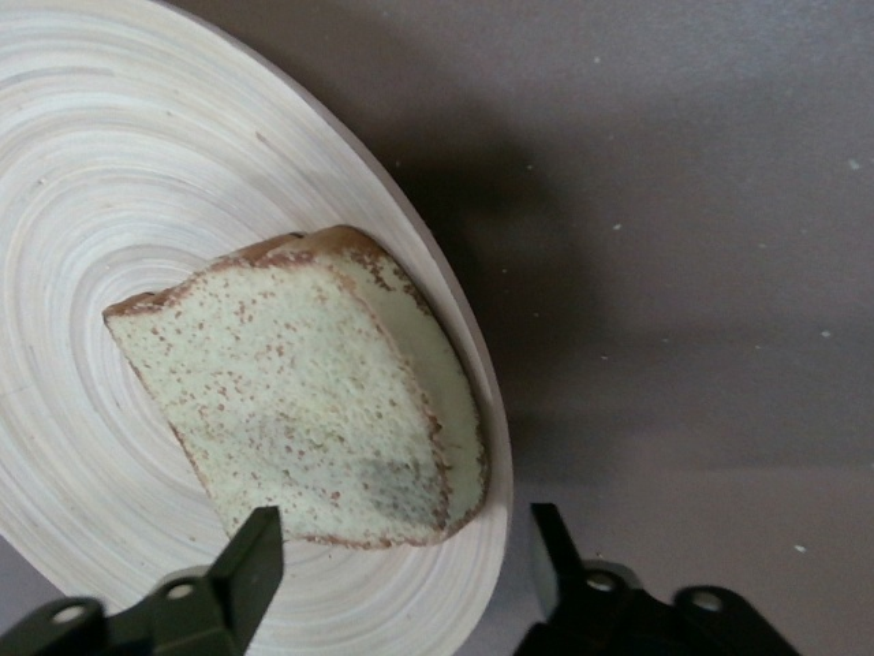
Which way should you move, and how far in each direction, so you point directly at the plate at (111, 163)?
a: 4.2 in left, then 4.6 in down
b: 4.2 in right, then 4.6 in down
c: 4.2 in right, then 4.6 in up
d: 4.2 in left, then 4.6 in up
d: 4.2 in left, then 4.6 in up
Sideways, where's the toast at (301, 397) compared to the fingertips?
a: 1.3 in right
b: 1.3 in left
b: 1.3 in left
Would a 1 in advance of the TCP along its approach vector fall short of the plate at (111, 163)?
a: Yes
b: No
a: Yes
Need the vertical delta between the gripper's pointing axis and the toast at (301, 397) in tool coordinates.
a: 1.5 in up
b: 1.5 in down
a: 1.5 in up
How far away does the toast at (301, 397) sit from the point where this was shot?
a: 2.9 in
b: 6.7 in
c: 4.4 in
b: 6.7 in
